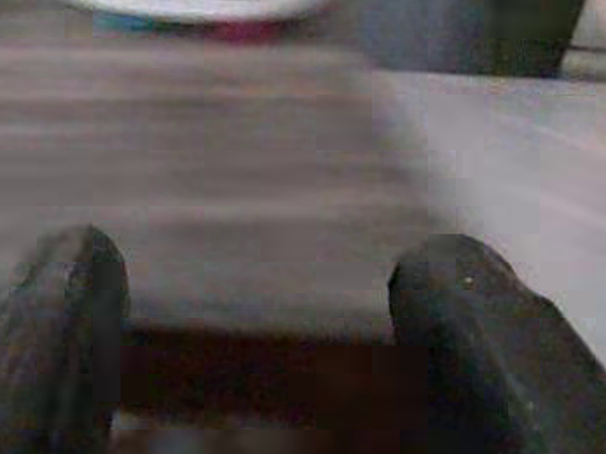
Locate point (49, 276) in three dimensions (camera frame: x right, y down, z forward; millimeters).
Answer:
(-29, 6, 78)

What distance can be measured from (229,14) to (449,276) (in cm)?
53.2

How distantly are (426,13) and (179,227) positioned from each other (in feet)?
2.219

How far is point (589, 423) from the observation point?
0.216 feet

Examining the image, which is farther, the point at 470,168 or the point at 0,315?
the point at 470,168

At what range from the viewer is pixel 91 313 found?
7.7cm

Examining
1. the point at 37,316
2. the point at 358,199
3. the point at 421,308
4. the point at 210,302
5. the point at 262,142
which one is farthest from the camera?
the point at 262,142

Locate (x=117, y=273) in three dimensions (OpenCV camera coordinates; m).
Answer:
(-0.025, 0.006, 0.095)

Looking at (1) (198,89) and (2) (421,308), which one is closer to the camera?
(2) (421,308)

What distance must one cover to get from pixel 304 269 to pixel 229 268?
0.030 m

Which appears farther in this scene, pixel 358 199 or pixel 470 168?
pixel 470 168

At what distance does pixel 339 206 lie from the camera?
0.340 meters

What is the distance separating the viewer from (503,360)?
0.240 ft

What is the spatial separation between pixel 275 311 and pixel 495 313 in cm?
18.4

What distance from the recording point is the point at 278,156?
1.277ft

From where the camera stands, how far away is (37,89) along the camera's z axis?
1.462 feet

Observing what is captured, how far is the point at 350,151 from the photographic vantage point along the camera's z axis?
41.1 cm

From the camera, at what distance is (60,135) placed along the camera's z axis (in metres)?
0.383

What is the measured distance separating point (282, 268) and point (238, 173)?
92mm

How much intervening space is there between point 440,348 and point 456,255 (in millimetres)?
14

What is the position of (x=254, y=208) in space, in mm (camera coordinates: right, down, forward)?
(-23, -9, 328)

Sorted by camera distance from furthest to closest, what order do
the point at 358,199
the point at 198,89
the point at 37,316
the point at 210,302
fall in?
the point at 198,89, the point at 358,199, the point at 210,302, the point at 37,316

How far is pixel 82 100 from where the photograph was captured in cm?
43.7
